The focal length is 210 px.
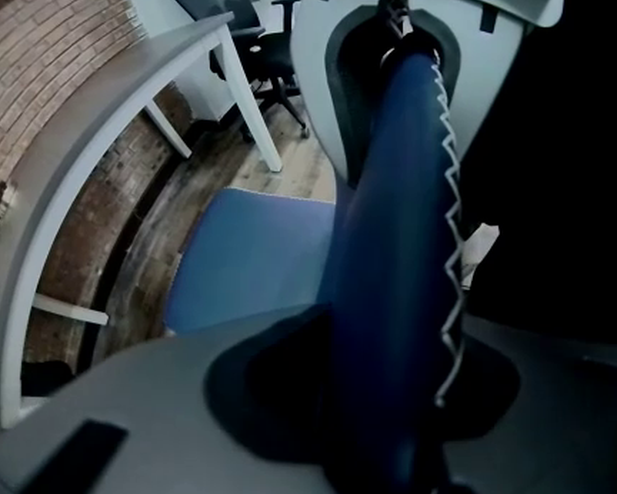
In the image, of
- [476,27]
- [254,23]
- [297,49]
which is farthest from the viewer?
[254,23]

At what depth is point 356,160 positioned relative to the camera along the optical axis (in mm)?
104

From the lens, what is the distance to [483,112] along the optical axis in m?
0.06

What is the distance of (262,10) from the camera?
3.138 feet

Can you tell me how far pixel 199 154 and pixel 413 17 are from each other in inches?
59.41

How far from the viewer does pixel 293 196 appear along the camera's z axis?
1.02 metres

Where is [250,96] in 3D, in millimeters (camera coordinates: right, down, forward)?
(-247, -553, 695)

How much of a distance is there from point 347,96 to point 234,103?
1.57 metres

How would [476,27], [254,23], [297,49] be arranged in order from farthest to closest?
[254,23], [297,49], [476,27]

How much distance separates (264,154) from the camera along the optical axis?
0.98 metres

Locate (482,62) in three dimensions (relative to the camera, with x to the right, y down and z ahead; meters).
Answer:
(0.066, -0.071, 0.046)

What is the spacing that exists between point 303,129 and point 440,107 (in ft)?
4.02

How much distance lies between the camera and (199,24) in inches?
15.89

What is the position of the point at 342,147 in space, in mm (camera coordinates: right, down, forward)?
(16, -50, 100)

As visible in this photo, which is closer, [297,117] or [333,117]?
[333,117]

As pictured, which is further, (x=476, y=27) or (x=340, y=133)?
(x=340, y=133)

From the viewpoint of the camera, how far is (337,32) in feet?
0.20

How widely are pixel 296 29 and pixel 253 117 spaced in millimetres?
847

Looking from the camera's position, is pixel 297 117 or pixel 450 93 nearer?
pixel 450 93

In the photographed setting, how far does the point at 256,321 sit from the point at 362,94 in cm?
12.6

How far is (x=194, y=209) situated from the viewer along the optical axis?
113.5 cm

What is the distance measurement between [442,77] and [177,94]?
158.1cm

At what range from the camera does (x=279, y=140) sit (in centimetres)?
116.4
